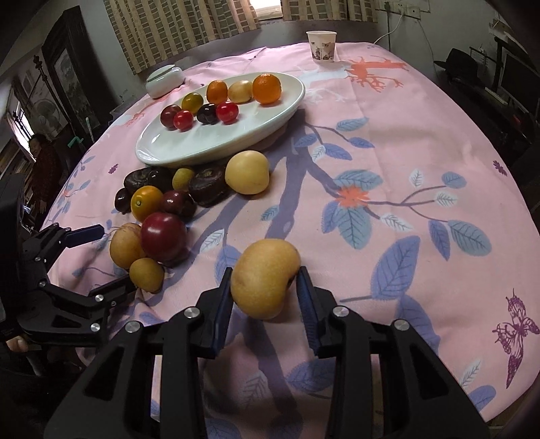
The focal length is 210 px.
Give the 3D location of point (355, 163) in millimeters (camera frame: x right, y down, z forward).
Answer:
(82, -53, 175)

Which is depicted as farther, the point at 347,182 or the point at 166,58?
the point at 166,58

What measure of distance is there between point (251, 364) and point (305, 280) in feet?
0.169

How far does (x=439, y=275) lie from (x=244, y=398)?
0.449ft

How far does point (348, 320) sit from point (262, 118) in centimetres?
24.9

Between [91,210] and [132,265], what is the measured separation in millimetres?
209

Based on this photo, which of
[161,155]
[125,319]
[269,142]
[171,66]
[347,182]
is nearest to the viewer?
[125,319]

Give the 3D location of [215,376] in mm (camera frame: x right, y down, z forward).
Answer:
(-26, 79, 81)

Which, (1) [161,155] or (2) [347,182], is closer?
(2) [347,182]

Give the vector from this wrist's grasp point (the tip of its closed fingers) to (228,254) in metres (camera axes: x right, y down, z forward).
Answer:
(-0.030, -0.011, 0.024)

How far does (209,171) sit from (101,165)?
346mm

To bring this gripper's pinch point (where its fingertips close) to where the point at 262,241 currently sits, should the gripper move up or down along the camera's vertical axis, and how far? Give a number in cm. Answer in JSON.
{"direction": "up", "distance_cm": 2.6}

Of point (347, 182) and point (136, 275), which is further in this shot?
point (347, 182)

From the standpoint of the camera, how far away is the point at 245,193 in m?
0.173

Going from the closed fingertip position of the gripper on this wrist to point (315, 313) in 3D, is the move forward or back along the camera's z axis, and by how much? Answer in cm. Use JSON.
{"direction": "back", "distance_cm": 5.4}

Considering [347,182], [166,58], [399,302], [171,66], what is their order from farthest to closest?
[166,58] → [171,66] → [347,182] → [399,302]

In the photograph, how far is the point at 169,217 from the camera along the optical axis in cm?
14.8

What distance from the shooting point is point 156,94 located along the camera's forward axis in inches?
20.22

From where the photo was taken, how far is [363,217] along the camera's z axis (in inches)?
5.48

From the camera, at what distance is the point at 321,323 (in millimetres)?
70

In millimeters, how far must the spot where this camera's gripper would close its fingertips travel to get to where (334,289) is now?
42

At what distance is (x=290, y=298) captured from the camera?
122mm

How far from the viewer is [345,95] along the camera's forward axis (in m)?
0.255

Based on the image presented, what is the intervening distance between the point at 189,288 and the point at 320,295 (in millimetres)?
99

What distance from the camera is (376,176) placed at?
158mm

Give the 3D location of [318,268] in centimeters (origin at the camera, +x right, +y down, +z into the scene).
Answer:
(3.3, 3.1, 12.9)

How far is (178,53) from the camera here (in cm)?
89.5
